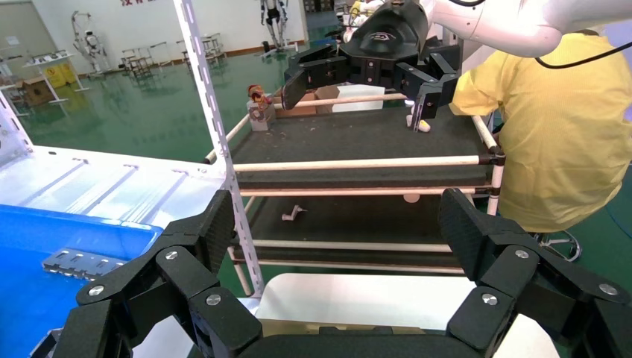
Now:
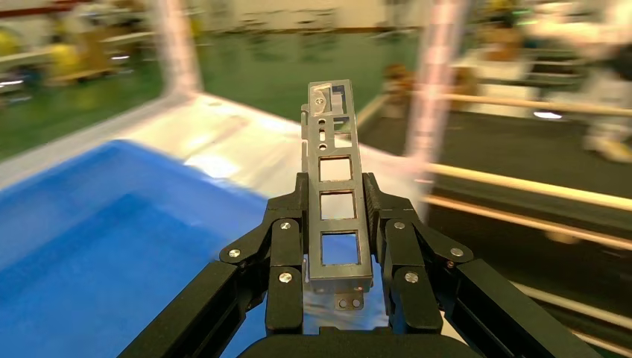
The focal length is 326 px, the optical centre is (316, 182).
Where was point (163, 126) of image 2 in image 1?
[0, 180]
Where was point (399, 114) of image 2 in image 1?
[263, 127]
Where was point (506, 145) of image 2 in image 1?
[351, 134]
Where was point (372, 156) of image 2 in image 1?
[190, 168]
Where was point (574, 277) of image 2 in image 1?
[419, 226]
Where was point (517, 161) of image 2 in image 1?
[357, 146]
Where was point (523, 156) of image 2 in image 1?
[362, 141]
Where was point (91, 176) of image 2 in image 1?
out of view
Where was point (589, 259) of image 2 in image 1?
[430, 210]
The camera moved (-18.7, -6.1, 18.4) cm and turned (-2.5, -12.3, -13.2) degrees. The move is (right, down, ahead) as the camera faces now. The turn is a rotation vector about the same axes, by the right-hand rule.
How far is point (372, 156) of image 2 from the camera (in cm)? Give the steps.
Same point in image 1: (190, 168)
Lens distortion: small
Without the rotation = (190, 168) rotated by (2.5, 12.3, 13.2) degrees = (272, 136)
Parallax in x = 272 - 372 = -100 px
Pixels from centre = 272 - 316 = -44 px
Depth = (focal length · move right - pixels from centre · move ahead) / parallax = (326 · (-18.7) - (-44) · 18.4) / (-100) = (-6096.2 - (-809.6)) / (-100) = -5286.6 / (-100) = 52.9 cm
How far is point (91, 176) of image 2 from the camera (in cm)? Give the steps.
Same point in image 1: out of view, so can't triangulate
Depth by eye ≈ 37.3 cm
